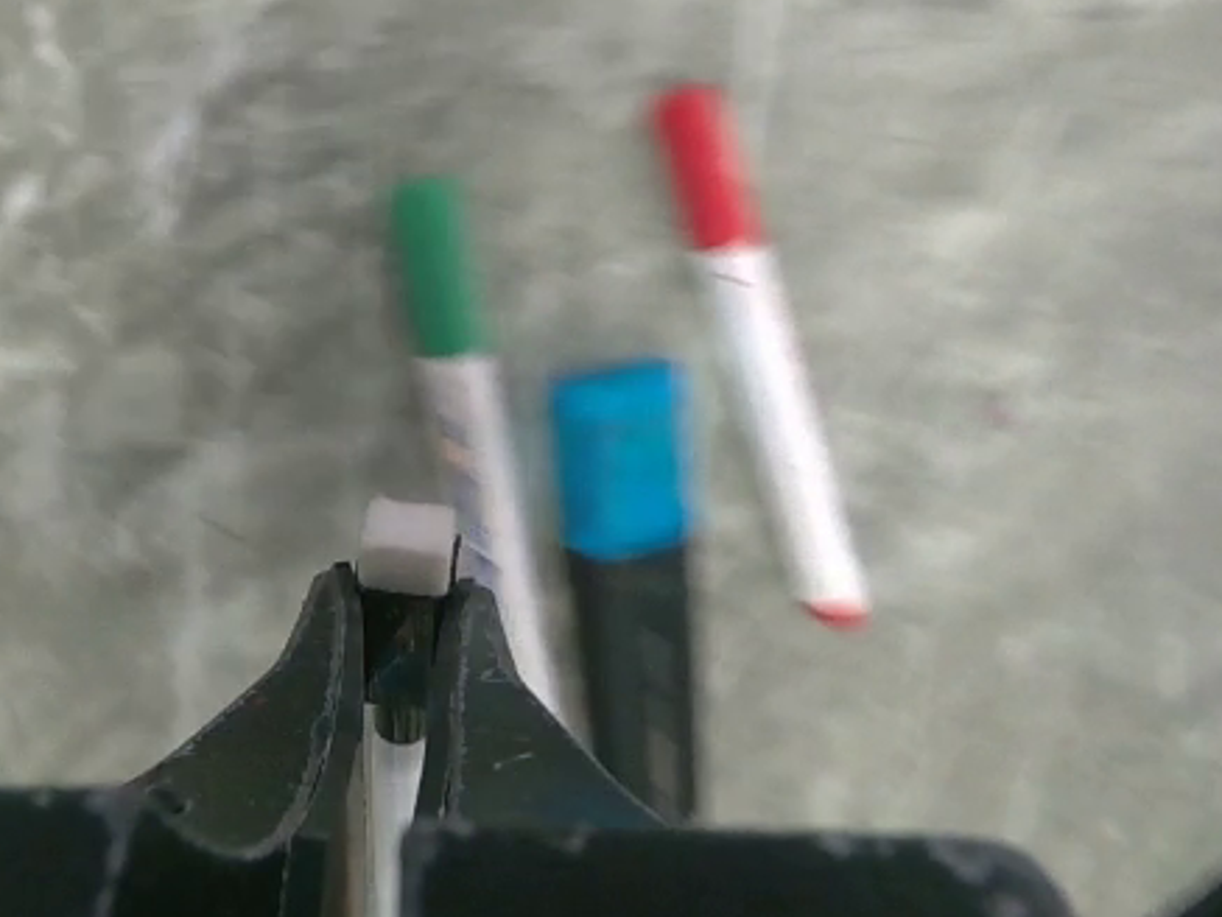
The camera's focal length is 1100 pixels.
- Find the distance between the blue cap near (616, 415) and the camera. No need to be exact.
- around 20 cm
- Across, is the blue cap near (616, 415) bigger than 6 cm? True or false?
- false
